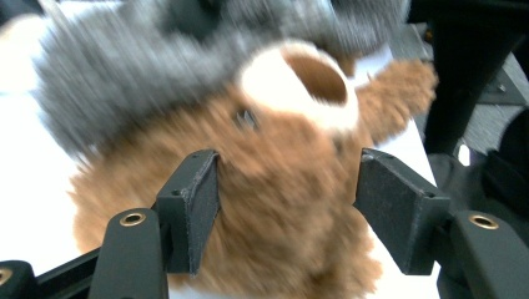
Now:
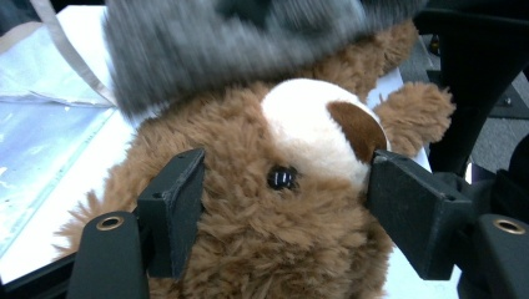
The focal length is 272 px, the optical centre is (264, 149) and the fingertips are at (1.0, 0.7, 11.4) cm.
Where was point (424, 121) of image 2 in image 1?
[409, 88]
